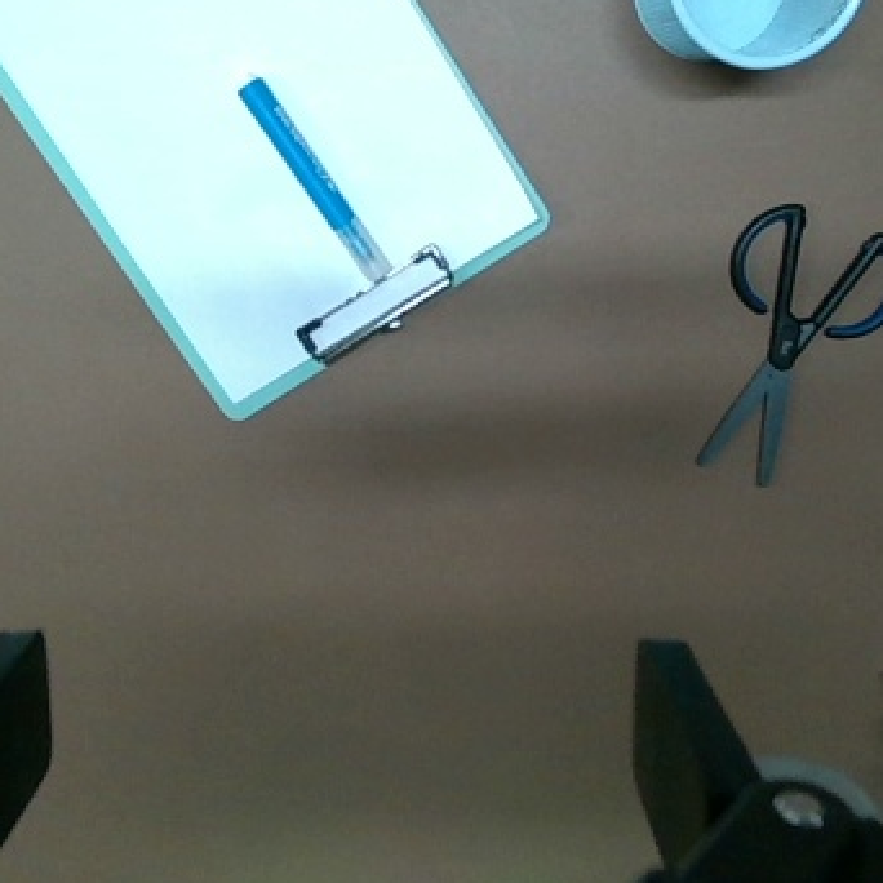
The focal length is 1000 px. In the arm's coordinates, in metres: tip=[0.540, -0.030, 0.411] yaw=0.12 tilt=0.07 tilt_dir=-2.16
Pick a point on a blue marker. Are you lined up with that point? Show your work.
Blue marker: pixel (269, 114)
Spot straight below the gripper: (422, 285)
Gap right in the image ≈ -0.081 m
Gap up in the image ≈ 0.095 m
Image right, in the arm's axes = (cos(yaw), sin(yaw)) = (cos(0.12), sin(0.12)) = (0.993, 0.120)
Image up, in the arm's axes = (-sin(yaw), cos(yaw)) = (-0.120, 0.993)
Move = gap right * image right + gap up * image up = -0.081 * (0.993, 0.120) + 0.095 * (-0.120, 0.993) = (-0.092, 0.085) m
New position = tip + move = (0.540, -0.030) + (-0.092, 0.085) = (0.448, 0.055) m
Length of the move = sqrt((-0.092)^2 + 0.085^2) = 0.125 m
Lined up (within 0.02 m)? 0.125 >= 0.02, so no
